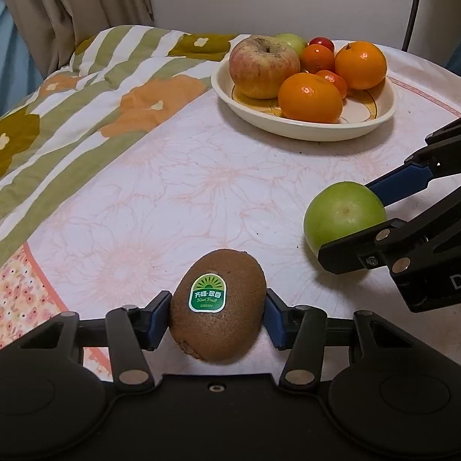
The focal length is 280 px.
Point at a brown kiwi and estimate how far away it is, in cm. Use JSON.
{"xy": [220, 335], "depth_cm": 12.7}
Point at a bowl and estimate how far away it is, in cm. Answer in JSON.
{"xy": [367, 109], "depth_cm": 25.3}
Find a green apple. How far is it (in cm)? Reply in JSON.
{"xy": [346, 208], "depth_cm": 13.8}
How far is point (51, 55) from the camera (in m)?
0.865
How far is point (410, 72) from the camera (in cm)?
29.0
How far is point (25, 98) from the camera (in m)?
0.875
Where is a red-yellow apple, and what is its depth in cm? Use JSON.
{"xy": [260, 61], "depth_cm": 22.4}
